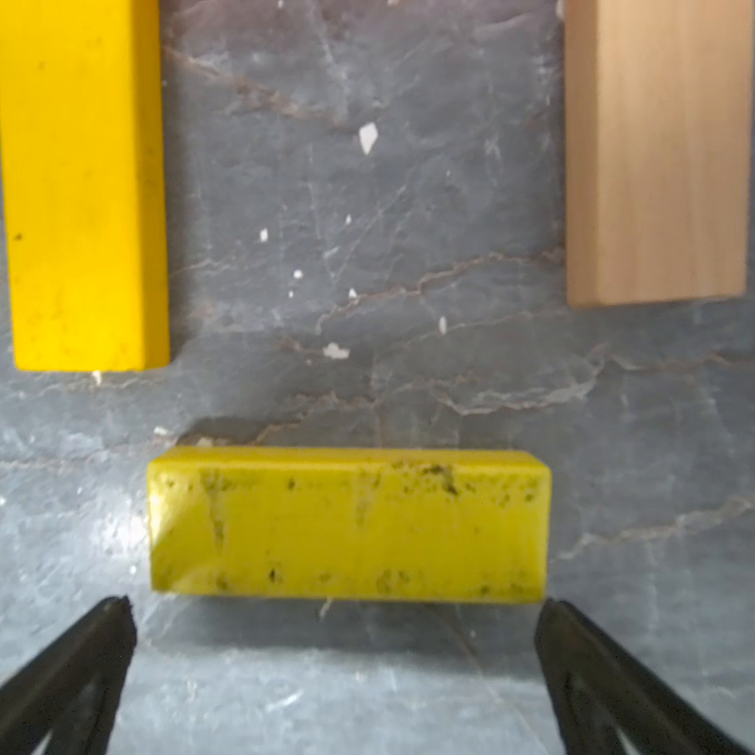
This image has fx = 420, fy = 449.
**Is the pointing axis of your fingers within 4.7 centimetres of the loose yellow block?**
Yes.

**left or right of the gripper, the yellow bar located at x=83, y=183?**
Left.

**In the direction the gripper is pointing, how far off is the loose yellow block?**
~0.6 centimetres.

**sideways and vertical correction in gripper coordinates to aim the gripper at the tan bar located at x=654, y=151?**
Right by 6.2 centimetres / up by 8.8 centimetres.

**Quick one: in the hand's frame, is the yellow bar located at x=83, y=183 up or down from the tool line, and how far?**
Up by 8.2 centimetres.

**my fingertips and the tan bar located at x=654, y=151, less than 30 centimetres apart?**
Yes.

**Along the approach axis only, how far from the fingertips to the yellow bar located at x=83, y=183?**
~3.4 centimetres.

